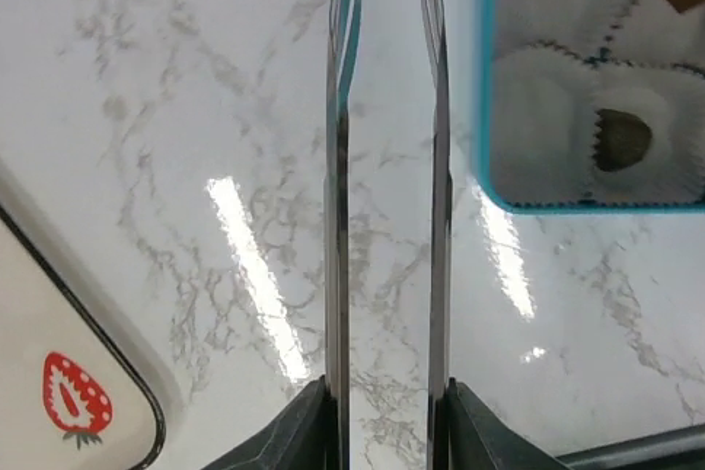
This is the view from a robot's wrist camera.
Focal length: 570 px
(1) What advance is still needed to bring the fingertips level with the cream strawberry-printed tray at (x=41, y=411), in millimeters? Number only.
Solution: 114
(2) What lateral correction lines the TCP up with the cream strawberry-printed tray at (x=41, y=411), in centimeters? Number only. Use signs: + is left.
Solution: 23.1
